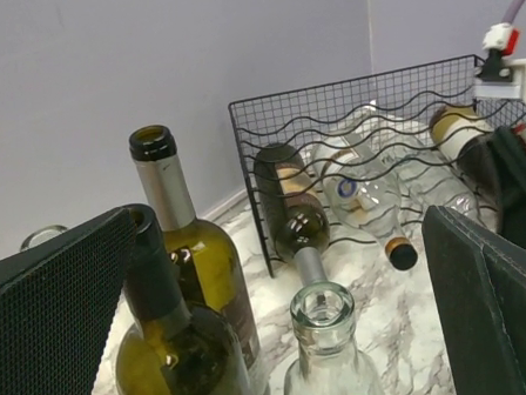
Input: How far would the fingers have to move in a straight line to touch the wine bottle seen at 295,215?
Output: 17.5 inches
